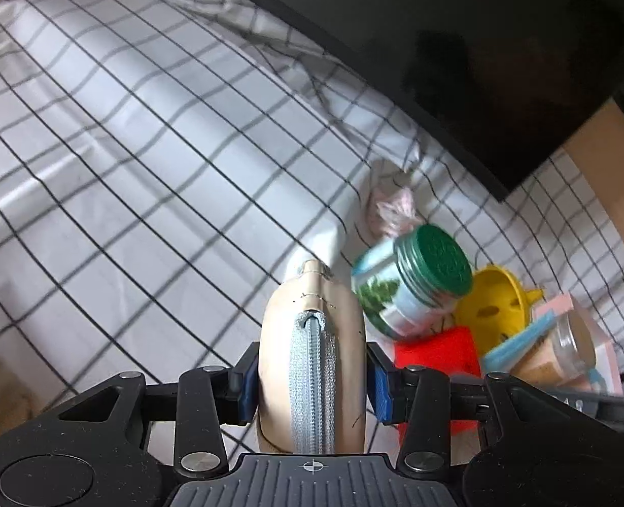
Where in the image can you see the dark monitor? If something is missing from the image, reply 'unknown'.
<462, 25>
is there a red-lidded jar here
no
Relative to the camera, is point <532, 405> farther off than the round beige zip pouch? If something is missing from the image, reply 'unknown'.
no
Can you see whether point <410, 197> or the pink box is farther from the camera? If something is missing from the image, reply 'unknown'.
pink box
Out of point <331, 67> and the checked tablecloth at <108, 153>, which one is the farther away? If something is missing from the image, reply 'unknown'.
point <331, 67>
